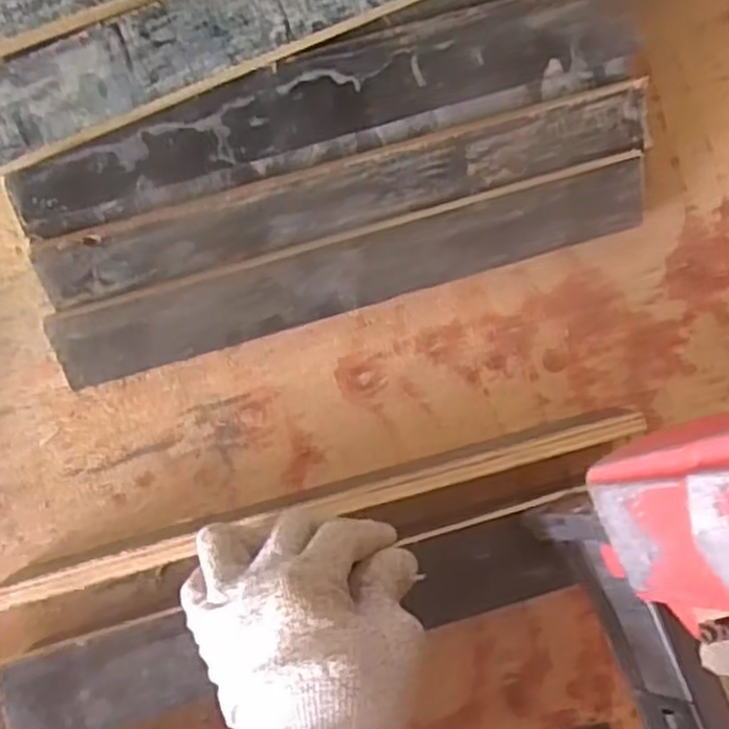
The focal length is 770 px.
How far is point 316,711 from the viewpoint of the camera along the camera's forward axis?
1.099ft

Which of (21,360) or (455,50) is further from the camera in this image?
(21,360)

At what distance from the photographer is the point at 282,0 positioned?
1.326 ft

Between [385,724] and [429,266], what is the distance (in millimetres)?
261

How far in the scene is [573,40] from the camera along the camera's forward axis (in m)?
0.447

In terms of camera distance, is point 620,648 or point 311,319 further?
point 311,319

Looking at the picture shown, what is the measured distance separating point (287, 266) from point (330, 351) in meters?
0.061

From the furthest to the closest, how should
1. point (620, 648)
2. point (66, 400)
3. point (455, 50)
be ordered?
1. point (66, 400)
2. point (455, 50)
3. point (620, 648)

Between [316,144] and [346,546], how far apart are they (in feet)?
0.742

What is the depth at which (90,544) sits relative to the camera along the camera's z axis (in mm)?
468

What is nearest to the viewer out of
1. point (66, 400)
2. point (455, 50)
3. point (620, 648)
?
point (620, 648)

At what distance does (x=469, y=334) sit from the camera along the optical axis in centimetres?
49.4

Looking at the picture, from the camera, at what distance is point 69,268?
0.440 metres

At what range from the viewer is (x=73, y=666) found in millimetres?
403

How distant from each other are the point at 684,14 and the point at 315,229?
29.3cm

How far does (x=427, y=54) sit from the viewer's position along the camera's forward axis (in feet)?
1.413

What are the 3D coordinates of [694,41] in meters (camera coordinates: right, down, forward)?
(0.222, -0.217, 0.521)

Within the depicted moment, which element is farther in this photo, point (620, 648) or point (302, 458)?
point (302, 458)

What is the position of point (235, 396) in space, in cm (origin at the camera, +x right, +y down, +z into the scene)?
(-8.1, 2.0, 48.2)

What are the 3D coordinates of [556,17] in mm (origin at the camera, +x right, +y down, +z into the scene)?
(109, -198, 441)

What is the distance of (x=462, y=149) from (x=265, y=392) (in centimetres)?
18.9

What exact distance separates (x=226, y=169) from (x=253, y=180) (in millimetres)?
19

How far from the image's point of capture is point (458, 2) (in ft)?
1.426
